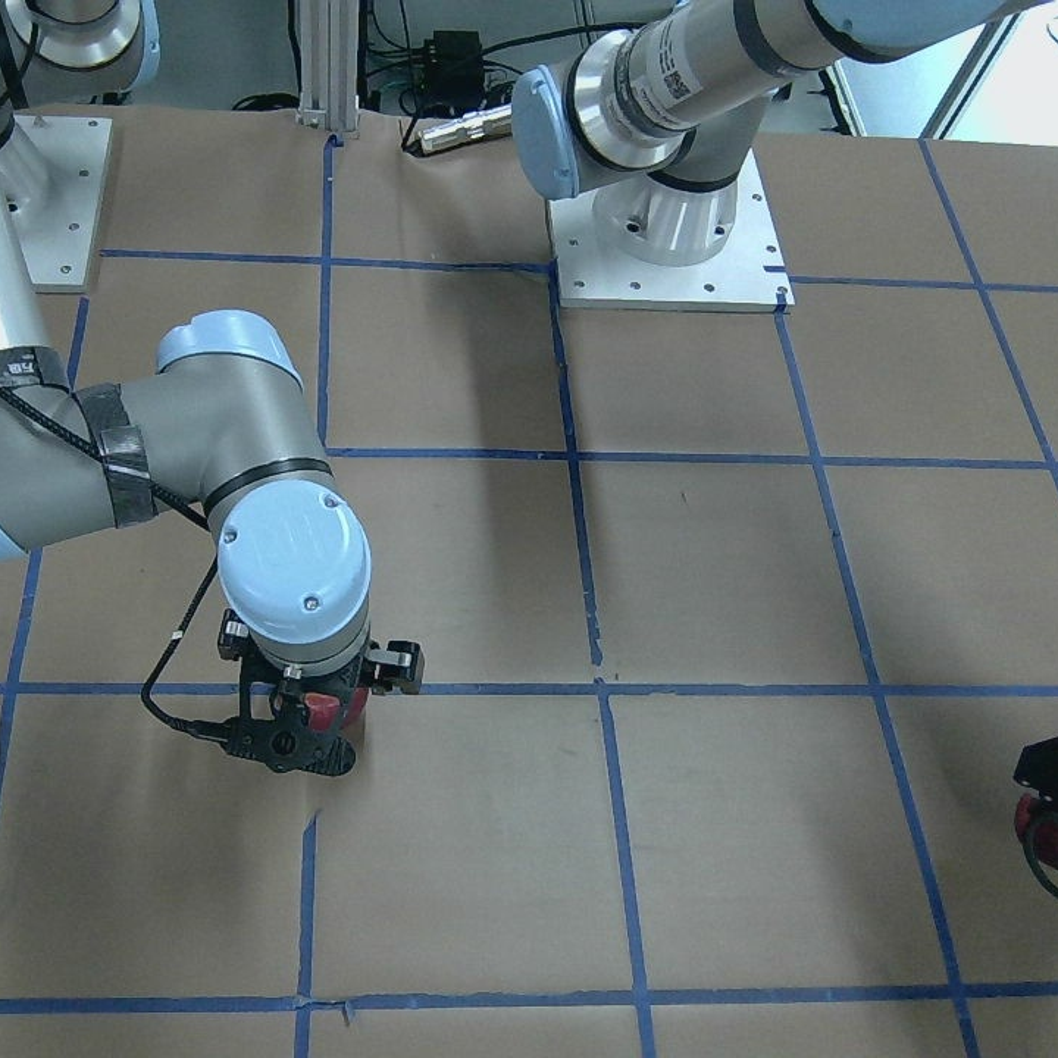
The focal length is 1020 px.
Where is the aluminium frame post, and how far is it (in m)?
(328, 33), 1.092 m
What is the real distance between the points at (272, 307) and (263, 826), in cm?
52.6
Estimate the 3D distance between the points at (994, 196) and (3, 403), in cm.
116.9
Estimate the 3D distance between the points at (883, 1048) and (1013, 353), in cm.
72.1
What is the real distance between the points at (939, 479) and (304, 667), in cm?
69.8
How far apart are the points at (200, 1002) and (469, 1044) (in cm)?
19.3
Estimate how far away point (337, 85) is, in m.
1.147
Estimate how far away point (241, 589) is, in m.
0.508
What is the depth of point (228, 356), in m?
0.566
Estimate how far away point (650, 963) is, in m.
0.760
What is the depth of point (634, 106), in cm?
82.5
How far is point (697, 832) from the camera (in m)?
0.807
